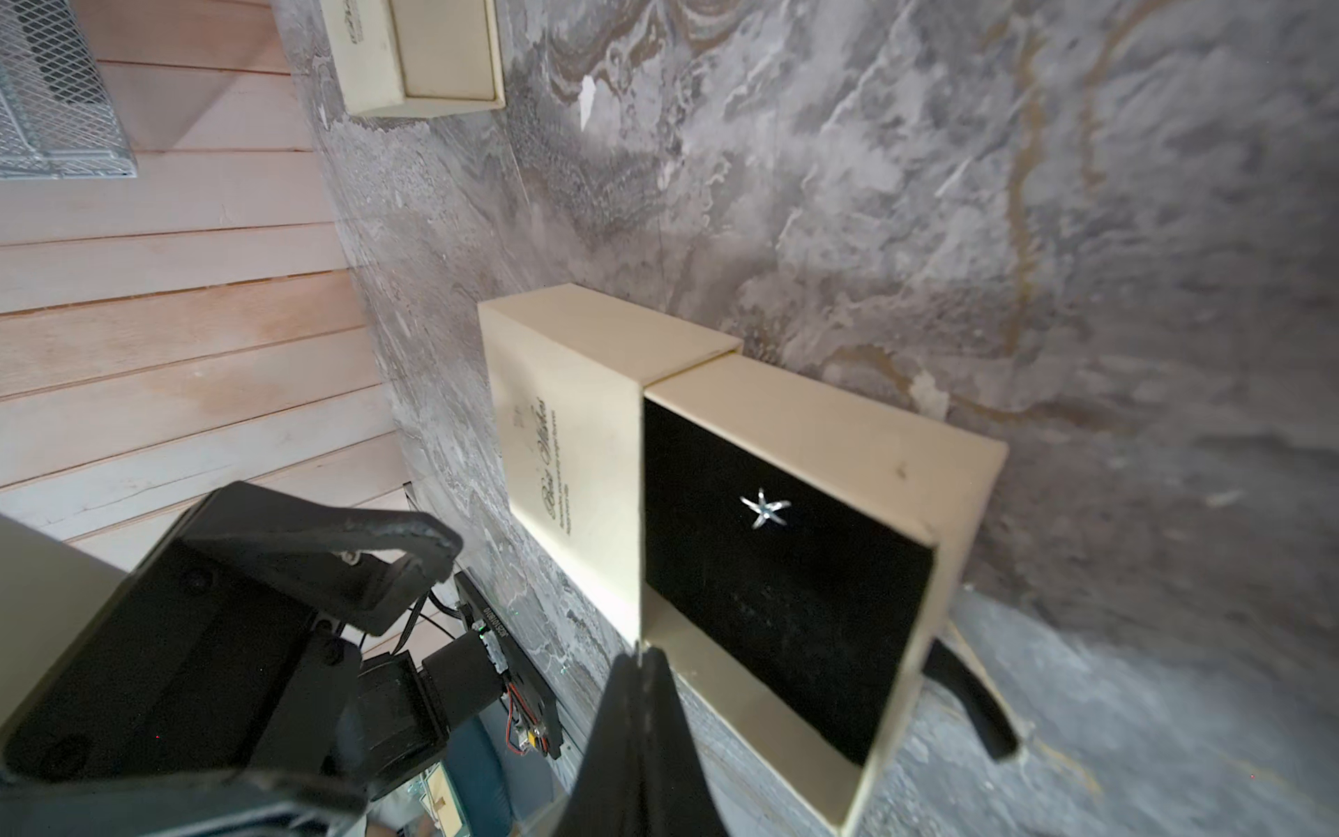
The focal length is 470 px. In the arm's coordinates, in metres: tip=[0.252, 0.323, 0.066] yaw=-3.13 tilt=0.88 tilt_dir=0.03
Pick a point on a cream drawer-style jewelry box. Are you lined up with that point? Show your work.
Cream drawer-style jewelry box: at (755, 513)
Spot straight below the gripper: (743, 600)
Gap right in the picture ≈ 0.000 m
Gap up in the picture ≈ 0.025 m
Picture right, in the arm's axes = (cos(yaw), sin(yaw)) = (cos(-3.13), sin(-3.13)) = (-1.000, -0.012)
Picture up, in the arm's axes = (-sin(yaw), cos(yaw)) = (0.012, -1.000)
Move = gap right * picture right + gap up * picture up = 0.000 * (-1.000, -0.012) + 0.025 * (0.012, -1.000) = (0.000, -0.025) m
New position = tip + move = (0.252, 0.323) + (0.000, -0.025) = (0.252, 0.298) m
Distance to move = sqrt(0.000^2 + (-0.025)^2) = 0.025 m
Lined up (within 0.02 m)? 0.025 >= 0.02, so no
